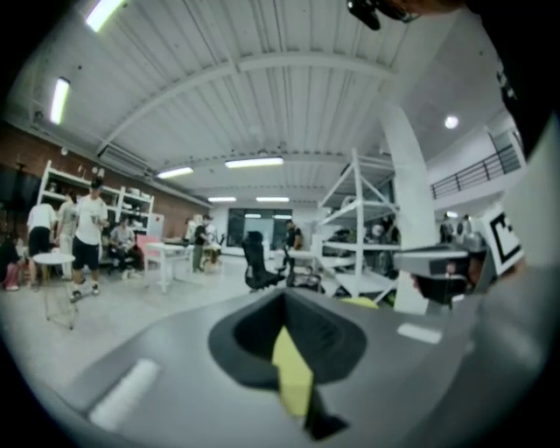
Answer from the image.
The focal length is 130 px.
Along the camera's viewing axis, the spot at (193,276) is 2692 mm out.
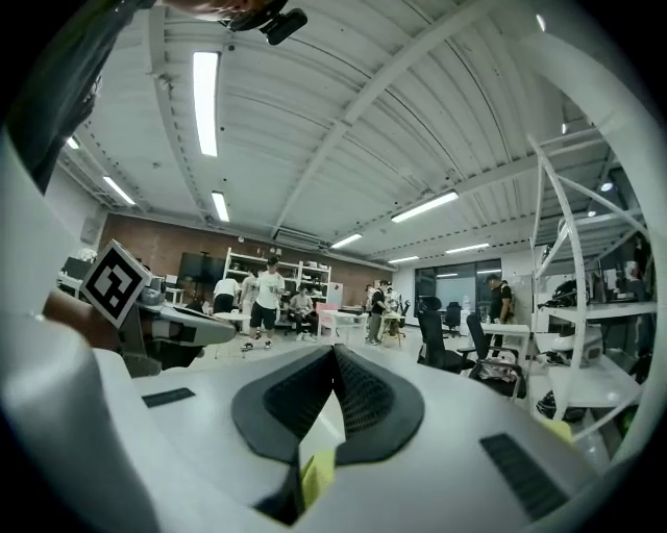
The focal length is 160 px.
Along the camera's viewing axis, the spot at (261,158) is 1899 mm out.
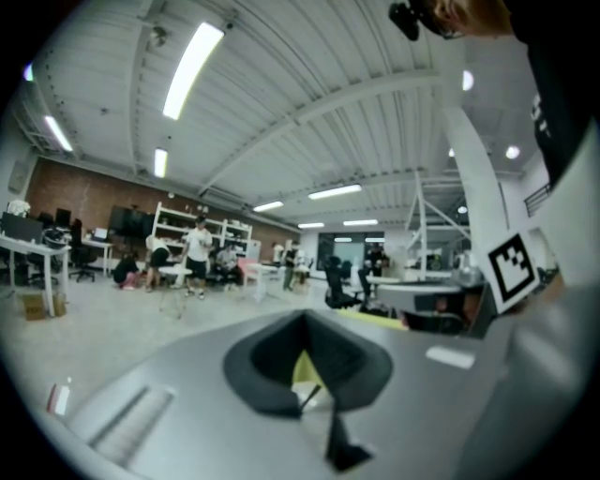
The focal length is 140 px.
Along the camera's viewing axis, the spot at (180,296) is 2167 mm out.
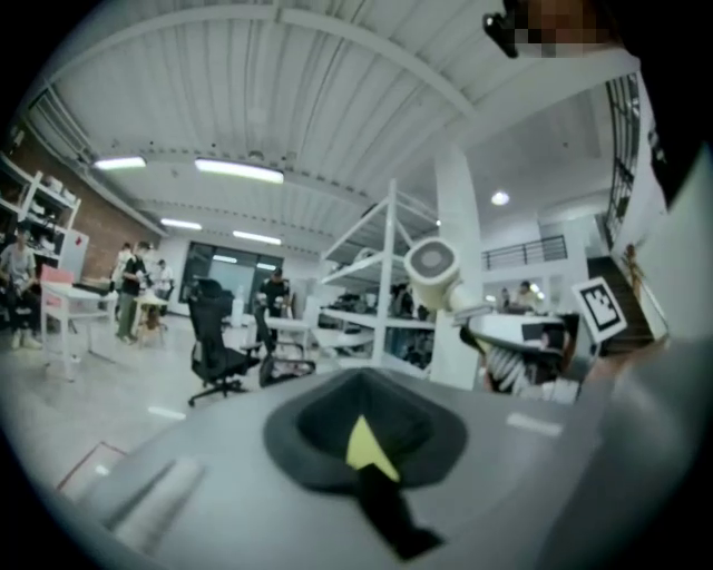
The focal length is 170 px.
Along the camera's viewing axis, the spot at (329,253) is 2394 mm out.
